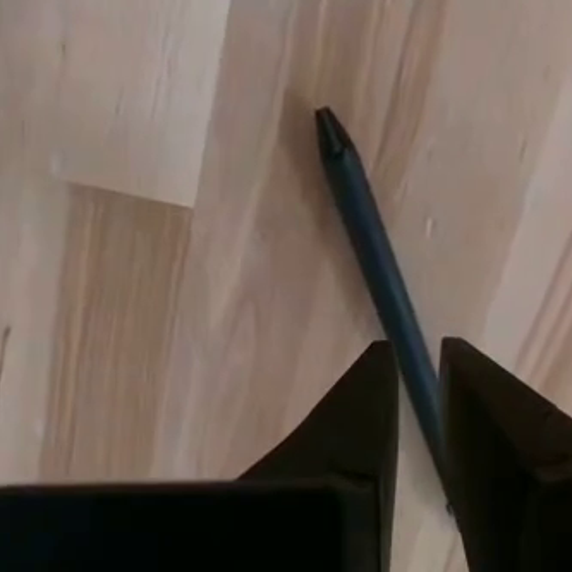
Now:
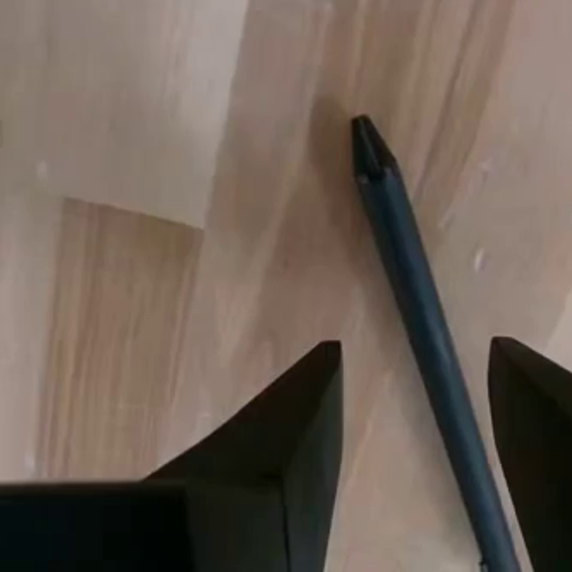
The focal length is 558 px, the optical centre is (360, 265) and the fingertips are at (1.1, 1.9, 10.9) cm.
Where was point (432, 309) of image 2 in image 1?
[394, 278]
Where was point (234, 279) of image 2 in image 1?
[220, 251]
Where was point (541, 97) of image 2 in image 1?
[472, 87]
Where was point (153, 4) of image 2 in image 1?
[150, 16]
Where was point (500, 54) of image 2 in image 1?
[436, 52]
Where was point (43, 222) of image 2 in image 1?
[55, 208]
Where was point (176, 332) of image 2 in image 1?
[170, 300]
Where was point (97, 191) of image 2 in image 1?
[101, 179]
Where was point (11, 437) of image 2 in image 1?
[23, 401]
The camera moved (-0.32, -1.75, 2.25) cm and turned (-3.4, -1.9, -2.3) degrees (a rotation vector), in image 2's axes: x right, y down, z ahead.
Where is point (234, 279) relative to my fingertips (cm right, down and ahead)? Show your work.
Match in image 1: (220, 251)
Lens distortion: small
With the camera's turn undone = (220, 251) rotated by (3.4, 1.9, 2.3) degrees = (240, 213)
Shift in y = 213 − 279 = -66 px
Pixels from centre = 213 − 265 = -52 px
Depth = (focal length × move down − pixels from centre × move ahead) ÷ shift = (558 × (-1.75) − (-52) × 2.25) ÷ (-66) = (-976.5 − (-117)) ÷ (-66) = -859.5 ÷ (-66) = 13.0 cm
Right of the camera = (x − centre x) × depth ÷ focal length = (234 − 360) × 13.0 ÷ 558 = -2.9 cm
Down from the camera = (y − centre y) × depth ÷ focal length = (279 − 265) × 13.0 ÷ 558 = 0.3 cm
From the fingertips = (right, down, depth) − fingertips = (-2.9, 0.3, 13.0) − (1.1, 1.9, 10.9) = (-4.0, -1.6, 2.1) cm
Between the fingers? no
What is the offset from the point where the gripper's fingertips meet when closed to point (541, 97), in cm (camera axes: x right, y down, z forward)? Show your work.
Match in image 1: (472, 87)
Lens distortion: small
With the camera's turn undone = (472, 87) rotated by (3.4, 1.9, 2.3) degrees = (502, 53)
Shift in y = 53 − 97 = -44 px
Pixels from centre = 53 − 265 = -212 px
Depth = (focal length × move down − pixels from centre × move ahead) ÷ shift = (558 × (-1.75) − (-212) × 2.25) ÷ (-44) = (-976.5 − (-477)) ÷ (-44) = -499.5 ÷ (-44) = 11.4 cm
Right of the camera = (x − centre x) × depth ÷ focal length = (541 − 360) × 11.4 ÷ 558 = 3.7 cm
Down from the camera = (y − centre y) × depth ÷ focal length = (97 − 265) × 11.4 ÷ 558 = -3.4 cm
From the fingertips = (right, down, depth) − fingertips = (3.7, -3.4, 11.4) − (1.1, 1.9, 10.9) = (2.6, -5.3, 0.5) cm
Between the fingers? no
